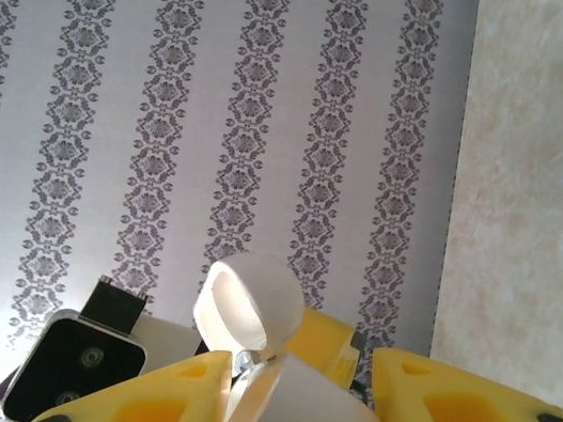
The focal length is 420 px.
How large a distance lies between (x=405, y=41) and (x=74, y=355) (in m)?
0.719

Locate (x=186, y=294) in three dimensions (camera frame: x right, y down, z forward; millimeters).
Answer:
(-151, 133, 680)

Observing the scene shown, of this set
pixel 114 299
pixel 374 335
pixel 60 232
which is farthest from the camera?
pixel 374 335

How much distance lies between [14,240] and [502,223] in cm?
70.1

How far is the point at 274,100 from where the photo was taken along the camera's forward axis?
2.291ft

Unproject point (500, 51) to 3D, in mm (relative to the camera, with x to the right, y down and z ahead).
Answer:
(311, -226, 577)

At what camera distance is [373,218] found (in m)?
0.711

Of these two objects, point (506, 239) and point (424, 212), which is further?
point (424, 212)

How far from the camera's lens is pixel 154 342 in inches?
7.71

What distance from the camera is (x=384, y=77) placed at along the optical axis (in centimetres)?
71.7

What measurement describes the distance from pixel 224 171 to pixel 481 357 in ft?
1.504

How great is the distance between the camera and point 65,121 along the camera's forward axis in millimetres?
666

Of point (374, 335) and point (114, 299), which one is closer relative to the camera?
point (114, 299)

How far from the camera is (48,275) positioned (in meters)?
0.660

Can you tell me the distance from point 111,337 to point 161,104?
0.564m

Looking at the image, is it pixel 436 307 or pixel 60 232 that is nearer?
pixel 60 232

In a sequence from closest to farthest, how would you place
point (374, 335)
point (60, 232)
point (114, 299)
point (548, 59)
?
point (114, 299) → point (548, 59) → point (60, 232) → point (374, 335)

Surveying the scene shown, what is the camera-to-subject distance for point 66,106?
2.187 ft

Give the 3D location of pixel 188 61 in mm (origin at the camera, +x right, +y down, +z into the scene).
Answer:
(-150, -242, 686)

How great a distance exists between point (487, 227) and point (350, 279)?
24.4cm

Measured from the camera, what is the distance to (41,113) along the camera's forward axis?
663mm

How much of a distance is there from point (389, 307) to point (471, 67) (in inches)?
16.38

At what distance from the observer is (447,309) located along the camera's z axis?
2.023ft
